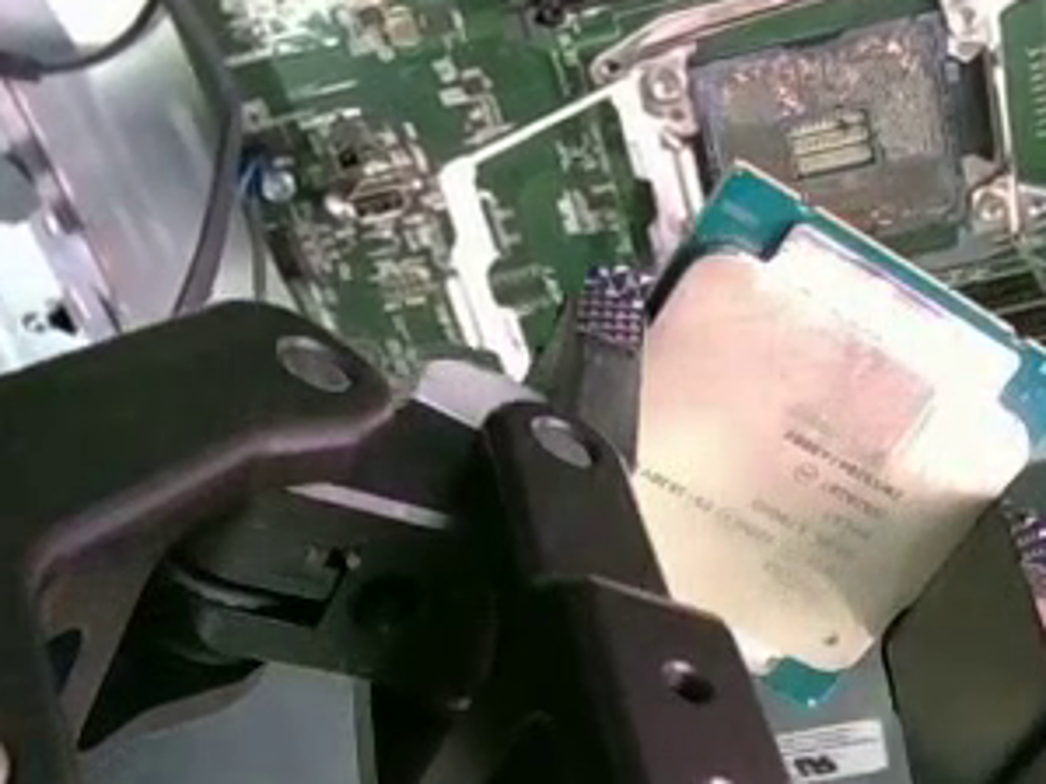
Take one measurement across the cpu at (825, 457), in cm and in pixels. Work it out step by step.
True size ≈ 4.2 cm
Endpoints: (643, 331), (954, 546)
Size in the image = √((954 − 643)² + (546 − 331)²) = 378 px
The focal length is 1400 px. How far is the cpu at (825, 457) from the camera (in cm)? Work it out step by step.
Distance = focal length × true size / size in the image = 1400 × 4.2 / 378 = 15.6 cm
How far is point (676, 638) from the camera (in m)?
0.091
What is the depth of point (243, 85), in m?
0.328
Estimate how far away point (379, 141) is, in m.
0.335
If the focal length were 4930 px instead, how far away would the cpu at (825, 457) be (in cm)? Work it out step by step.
Distance = focal length × true size / size in the image = 4930 × 4.2 / 378 = 54.8 cm
